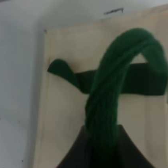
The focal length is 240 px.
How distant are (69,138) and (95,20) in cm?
21.8

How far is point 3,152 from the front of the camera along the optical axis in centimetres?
42.6

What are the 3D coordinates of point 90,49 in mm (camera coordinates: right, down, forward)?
(12, -64, 436)

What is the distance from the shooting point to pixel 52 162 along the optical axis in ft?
1.367

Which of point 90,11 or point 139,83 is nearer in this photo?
point 139,83

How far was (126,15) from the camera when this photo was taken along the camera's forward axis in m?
0.439

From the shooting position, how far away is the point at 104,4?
448mm

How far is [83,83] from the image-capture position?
1.382 feet

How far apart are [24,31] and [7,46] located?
41 millimetres

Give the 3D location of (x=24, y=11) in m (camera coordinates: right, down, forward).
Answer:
(-0.112, -0.135, 0.459)

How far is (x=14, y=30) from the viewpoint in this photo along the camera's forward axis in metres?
0.456

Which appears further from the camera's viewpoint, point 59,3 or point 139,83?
point 59,3

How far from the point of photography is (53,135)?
42.4 centimetres

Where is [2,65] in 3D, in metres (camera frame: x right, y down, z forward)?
(-0.148, -0.034, 0.448)

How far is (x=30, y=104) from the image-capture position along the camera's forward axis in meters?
0.434

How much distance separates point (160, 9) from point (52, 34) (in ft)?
0.660

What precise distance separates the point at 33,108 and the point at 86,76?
0.110 meters

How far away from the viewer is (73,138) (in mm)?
418

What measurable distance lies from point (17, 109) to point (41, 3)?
0.202 meters

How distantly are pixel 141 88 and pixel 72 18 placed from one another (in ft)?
0.600
